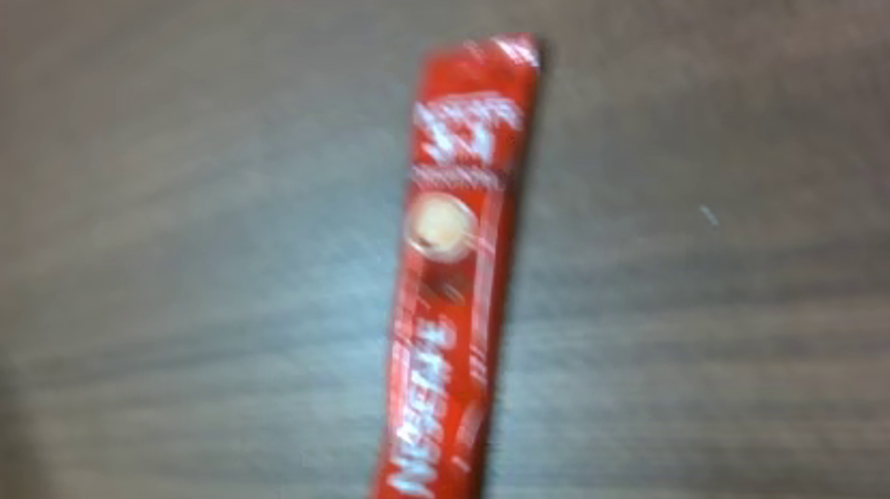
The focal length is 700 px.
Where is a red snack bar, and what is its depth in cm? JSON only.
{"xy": [475, 101], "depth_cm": 19.0}
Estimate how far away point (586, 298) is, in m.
0.177
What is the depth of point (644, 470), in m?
0.167
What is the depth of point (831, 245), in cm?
14.7
